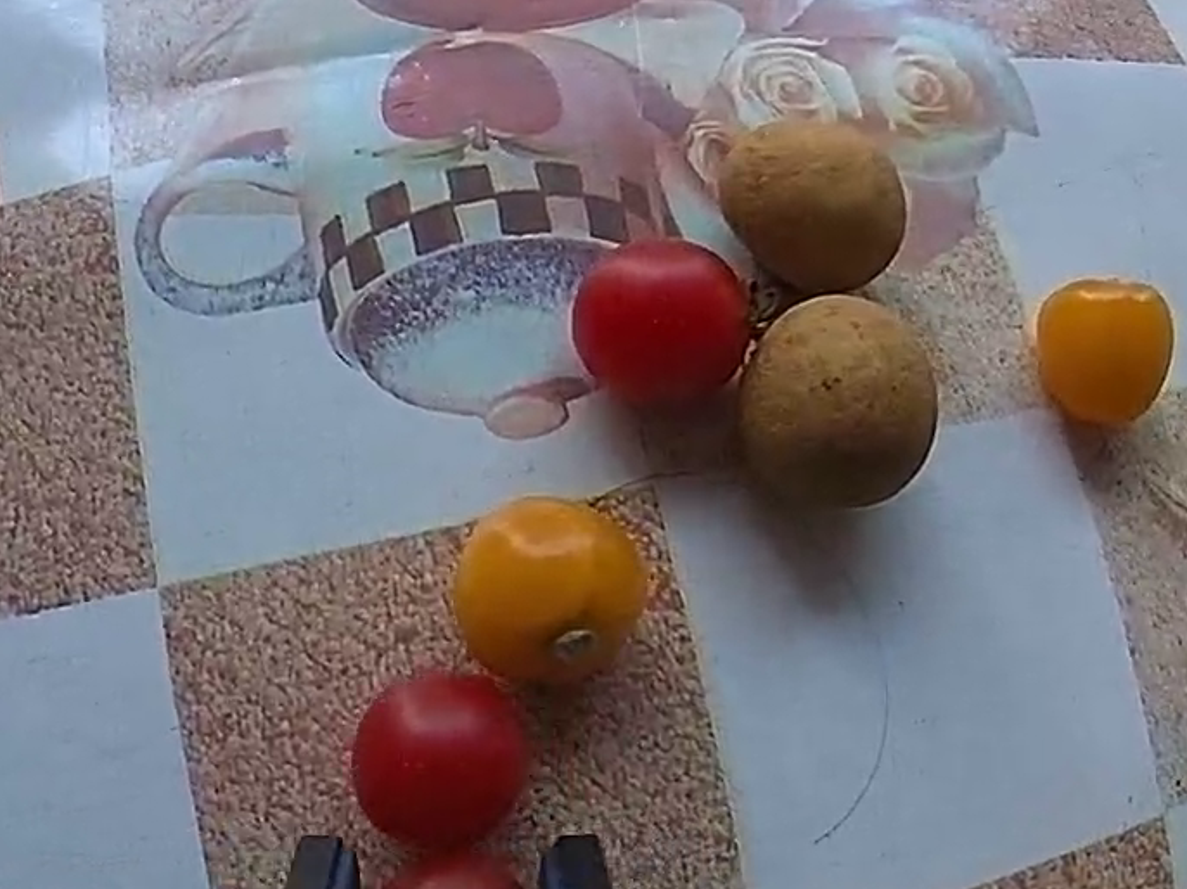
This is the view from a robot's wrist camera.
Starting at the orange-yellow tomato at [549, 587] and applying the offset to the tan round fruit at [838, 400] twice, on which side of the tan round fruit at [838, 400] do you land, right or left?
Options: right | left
right
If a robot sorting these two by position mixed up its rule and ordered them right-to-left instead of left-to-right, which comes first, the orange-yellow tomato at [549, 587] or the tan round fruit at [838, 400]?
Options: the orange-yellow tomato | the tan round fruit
the tan round fruit
